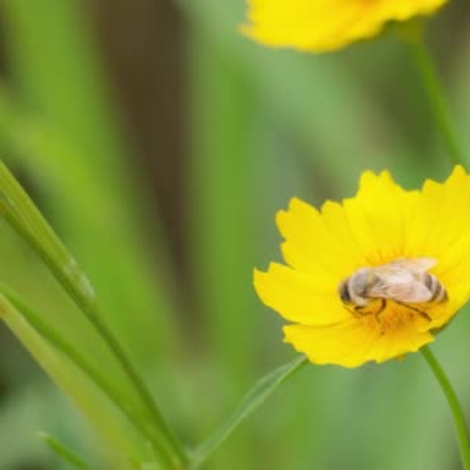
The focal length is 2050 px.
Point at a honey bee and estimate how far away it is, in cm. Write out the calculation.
Location: (393, 287)
Opposite edges: (340, 292), (440, 283)
Span in pixels = sqrt((440 - 340)^2 + (292 - 283)^2) = 100 px
Actual span ≈ 1.3 cm
Distance from the camera = focal length * actual span / span in pixels = 2050 * 1.3 / 100 = 26.6 cm
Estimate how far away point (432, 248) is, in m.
0.270
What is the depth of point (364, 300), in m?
0.263
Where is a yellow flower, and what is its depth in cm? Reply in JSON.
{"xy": [381, 268], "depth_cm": 26.7}
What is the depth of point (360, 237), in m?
0.274
